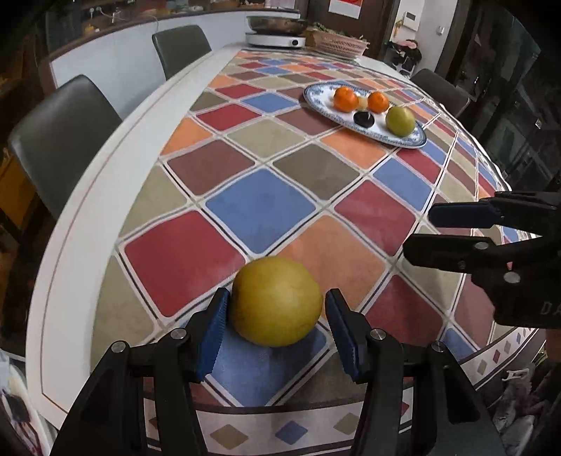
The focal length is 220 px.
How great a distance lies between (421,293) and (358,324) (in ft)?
0.347

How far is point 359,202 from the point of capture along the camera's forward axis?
0.612 feet

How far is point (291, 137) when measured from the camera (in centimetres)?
23.0

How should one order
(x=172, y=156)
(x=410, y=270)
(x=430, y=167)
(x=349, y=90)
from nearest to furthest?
(x=410, y=270) < (x=172, y=156) < (x=430, y=167) < (x=349, y=90)

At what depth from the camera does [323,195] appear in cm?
18.6

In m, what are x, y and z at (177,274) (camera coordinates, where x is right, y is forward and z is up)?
(-0.067, 0.132, -0.024)

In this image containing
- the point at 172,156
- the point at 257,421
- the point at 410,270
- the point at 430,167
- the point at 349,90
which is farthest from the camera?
the point at 349,90

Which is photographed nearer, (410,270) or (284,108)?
(410,270)

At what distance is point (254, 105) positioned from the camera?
0.885 ft

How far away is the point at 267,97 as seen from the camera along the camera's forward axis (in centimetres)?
29.1

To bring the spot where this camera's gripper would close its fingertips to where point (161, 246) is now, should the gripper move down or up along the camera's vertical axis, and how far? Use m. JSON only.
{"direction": "up", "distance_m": 0.029}

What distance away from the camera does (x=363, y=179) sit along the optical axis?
0.670ft

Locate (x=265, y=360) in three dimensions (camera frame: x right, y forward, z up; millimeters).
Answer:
(-8, 114, -72)

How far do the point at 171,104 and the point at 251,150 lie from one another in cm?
20.2

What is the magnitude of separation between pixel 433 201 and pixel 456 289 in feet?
0.357

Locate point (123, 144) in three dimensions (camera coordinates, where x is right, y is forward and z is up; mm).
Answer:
(-206, 213, 125)

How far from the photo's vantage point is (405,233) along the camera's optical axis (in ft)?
0.570

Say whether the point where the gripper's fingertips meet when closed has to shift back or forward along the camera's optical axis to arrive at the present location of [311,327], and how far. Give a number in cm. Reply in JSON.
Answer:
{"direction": "back", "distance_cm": 2.8}

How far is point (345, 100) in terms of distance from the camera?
26.0 centimetres

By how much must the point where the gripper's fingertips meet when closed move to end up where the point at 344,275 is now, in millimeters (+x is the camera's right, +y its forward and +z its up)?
(48, 18, 8)

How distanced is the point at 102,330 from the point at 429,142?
496 millimetres

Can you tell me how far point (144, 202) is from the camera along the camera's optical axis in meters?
0.163

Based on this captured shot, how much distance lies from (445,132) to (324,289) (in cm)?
52.0

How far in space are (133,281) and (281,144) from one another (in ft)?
0.637

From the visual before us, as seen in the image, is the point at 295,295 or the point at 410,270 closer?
the point at 295,295

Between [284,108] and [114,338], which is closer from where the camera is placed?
[114,338]

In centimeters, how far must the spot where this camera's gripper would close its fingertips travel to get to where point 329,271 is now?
4.3
